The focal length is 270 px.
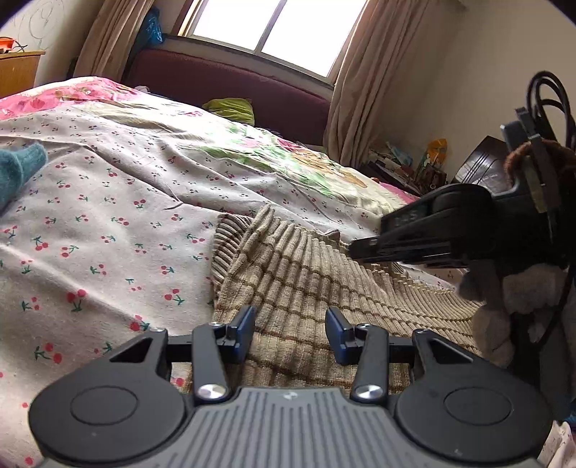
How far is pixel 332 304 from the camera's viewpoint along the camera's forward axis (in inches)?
8.64

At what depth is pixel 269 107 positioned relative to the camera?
1.79 metres

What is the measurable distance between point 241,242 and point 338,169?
78.5 centimetres

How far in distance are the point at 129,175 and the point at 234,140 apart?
47.2 centimetres

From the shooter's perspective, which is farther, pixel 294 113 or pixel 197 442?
pixel 294 113

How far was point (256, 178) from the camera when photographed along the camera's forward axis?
0.45m

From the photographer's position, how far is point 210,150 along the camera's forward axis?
459mm

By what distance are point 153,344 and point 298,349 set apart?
0.10 m

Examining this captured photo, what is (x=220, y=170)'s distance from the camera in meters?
0.43

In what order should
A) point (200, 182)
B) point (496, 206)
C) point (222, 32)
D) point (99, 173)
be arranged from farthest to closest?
point (222, 32), point (200, 182), point (99, 173), point (496, 206)

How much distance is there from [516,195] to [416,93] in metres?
2.26

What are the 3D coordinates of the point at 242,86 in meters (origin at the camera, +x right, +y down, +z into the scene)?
(-0.345, -1.202, 1.681)

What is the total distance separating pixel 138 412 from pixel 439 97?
2290mm

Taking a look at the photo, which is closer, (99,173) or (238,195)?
(99,173)

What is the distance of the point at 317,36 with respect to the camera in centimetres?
174.7

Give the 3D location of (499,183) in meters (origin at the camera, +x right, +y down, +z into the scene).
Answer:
(1.049, -0.335, 1.013)

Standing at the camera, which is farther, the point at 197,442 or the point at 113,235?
the point at 113,235

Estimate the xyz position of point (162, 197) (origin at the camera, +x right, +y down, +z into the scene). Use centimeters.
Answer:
(-14.8, -6.1, 28.3)

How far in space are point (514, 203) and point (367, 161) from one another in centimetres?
183.6

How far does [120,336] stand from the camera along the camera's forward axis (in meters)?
0.13

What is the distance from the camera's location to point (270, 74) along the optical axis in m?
1.77

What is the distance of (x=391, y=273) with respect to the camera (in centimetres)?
33.7

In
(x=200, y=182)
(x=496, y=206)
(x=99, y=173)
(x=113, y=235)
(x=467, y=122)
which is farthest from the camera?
(x=467, y=122)
